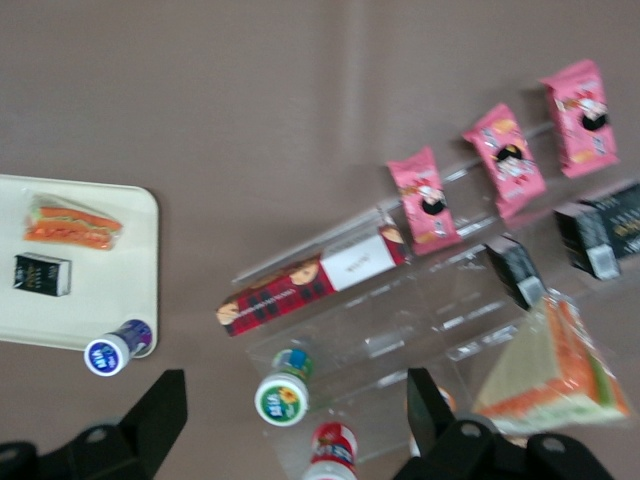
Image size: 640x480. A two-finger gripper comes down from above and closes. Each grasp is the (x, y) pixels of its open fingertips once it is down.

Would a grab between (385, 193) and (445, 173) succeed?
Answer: Yes

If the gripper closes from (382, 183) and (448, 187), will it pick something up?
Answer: Yes

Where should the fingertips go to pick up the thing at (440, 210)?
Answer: [[386, 188], [446, 190]]

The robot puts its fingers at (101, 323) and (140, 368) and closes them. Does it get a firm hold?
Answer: Yes

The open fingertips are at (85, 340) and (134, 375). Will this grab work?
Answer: Yes

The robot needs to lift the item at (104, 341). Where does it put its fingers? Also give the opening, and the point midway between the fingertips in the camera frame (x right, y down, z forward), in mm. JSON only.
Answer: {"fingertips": [[102, 327], [133, 368]], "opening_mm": 74, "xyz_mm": [-296, 154, 548]}

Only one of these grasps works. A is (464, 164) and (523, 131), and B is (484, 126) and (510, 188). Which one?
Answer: A

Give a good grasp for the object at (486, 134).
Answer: [[471, 183], [529, 138]]

